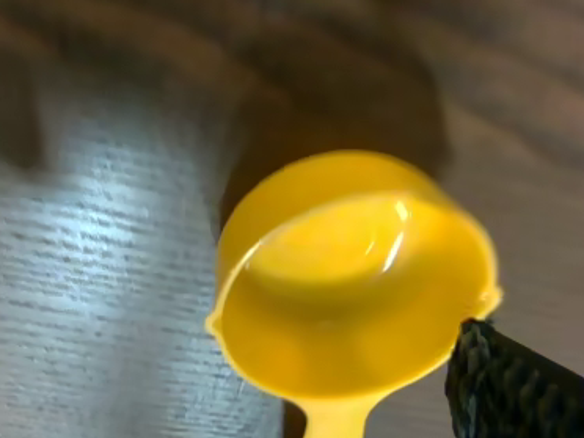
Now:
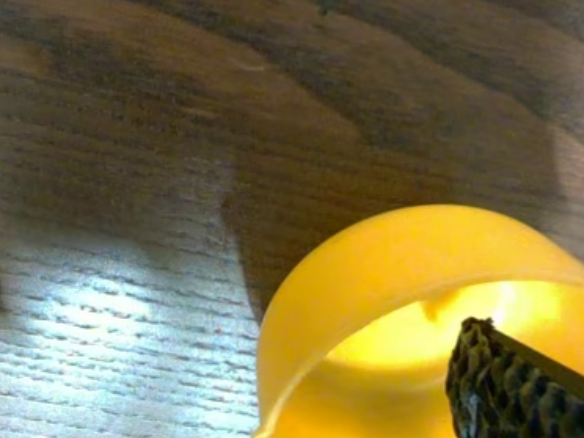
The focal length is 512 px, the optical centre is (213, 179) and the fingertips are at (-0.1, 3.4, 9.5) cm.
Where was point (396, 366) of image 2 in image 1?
[324, 279]
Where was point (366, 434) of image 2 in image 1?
[300, 337]
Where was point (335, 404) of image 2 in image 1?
[275, 309]
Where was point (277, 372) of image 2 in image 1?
[226, 264]
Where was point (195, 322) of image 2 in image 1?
[169, 249]
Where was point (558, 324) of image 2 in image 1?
[434, 243]
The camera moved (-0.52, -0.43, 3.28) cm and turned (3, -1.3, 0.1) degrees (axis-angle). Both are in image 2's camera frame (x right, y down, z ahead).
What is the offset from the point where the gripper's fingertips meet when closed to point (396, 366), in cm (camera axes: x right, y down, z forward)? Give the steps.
Match in image 1: (324, 279)
Lens distortion: small
With the camera's turn undone = (324, 279) rotated by (-3, 1.3, -0.1) degrees = (338, 308)
Disparity in x = 338 - 396 = -58 px
Pixels from centre = 338 - 213 = 125 px
Depth = (focal length · move right - pixels from centre · move ahead) / disparity = (512 · (-0.52) - 125 · 3.28) / (-58) = (-266.24 - 410) / (-58) = -676.24 / (-58) = 11.7 cm
Right of the camera = (x - centre x) · depth / focal length = (396 - 213) · 11.7 / 512 = 4.2 cm
Down from the camera = (y - centre y) · depth / focal length = (366 - 179) · 11.7 / 512 = 4.3 cm
Offset = (right, down, depth) - fingertips = (4.2, 4.3, 11.7) - (-0.1, 3.4, 9.5) = (4.3, 0.9, 2.2) cm
Between the fingers? no
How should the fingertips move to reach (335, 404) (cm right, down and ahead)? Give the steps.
Match in image 1: (275, 309)
Lens distortion: small
With the camera's turn undone = (275, 309) rotated by (-3, 1.3, -0.1) degrees = (288, 338)
Disparity in y = 338 - 404 = -66 px
Pixels from centre = 338 - 179 = 159 px
Depth = (focal length · move down - pixels from centre · move ahead) / disparity = (512 · (-0.43) - 159 · 3.28) / (-66) = (-220.16 - 521.52) / (-66) = -741.68 / (-66) = 11.2 cm
Right of the camera = (x - centre x) · depth / focal length = (335 - 213) · 11.2 / 512 = 2.7 cm
Down from the camera = (y - centre y) · depth / focal length = (404 - 179) · 11.2 / 512 = 4.9 cm
Offset = (right, down, depth) - fingertips = (2.7, 4.9, 11.2) - (-0.1, 3.4, 9.5) = (2.8, 1.5, 1.7) cm
Between the fingers? no
